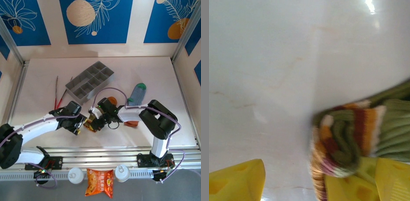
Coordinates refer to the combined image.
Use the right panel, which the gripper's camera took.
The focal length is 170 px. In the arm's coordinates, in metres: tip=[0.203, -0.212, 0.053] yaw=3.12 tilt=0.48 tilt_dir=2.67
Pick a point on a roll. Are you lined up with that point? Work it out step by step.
Roll: at (339, 147)
Spot straight below the gripper: (297, 125)
Gap right in the picture ≈ 0.019 m
Gap up in the picture ≈ -0.006 m
Picture right, in the arm's axes = (cos(yaw), sin(yaw)) = (cos(3.12), sin(3.12)) = (-1.000, 0.022)
Picture up, in the arm's axes = (-sin(yaw), cos(yaw)) = (-0.022, -1.000)
Move = gap right × picture right + gap up × picture up = 0.019 × (-1.000, 0.022) + (-0.006) × (-0.022, -1.000) = (-0.019, 0.006) m
Goal = tip + move = (0.203, -0.212) + (-0.019, 0.006) = (0.184, -0.206) m
Length of the move = √((-0.019)² + 0.006²) = 0.01992 m
Lined up (within 0.02 m)? 0.01992 < 0.02, so yes
